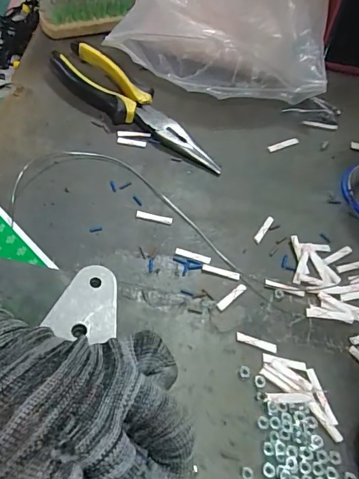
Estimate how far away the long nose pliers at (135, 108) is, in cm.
39.1
